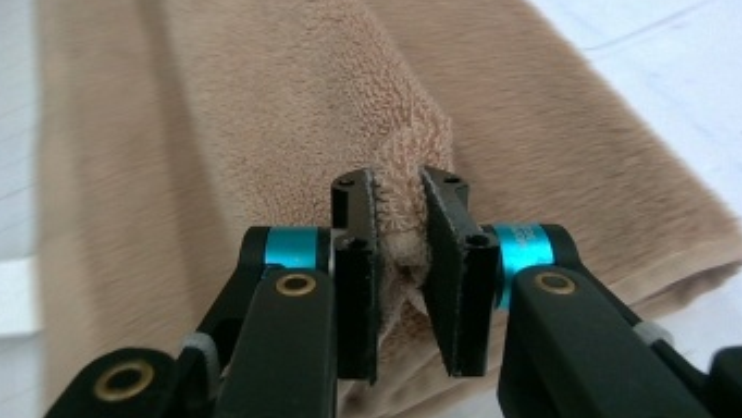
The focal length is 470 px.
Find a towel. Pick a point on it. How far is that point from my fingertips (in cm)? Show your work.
Where the fingertips would meet: at (382, 218), depth ≈ 11.2 cm
Towel: at (244, 70), depth ≈ 19.4 cm
Ahead = object depth - fingertip depth = 19.4 - 11.2 = 8.2 cm
Right of the fingertips ≈ -5.0 cm
Down from the fingertips ≈ -5.6 cm
Distance = sqrt(ahead^2 + right^2 + down^2) = sqrt(8.2^2 + (-5.0)^2 + (-5.6)^2) = 11.1 cm
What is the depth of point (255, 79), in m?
0.190
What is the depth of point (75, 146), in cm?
21.8
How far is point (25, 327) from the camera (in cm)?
18.3
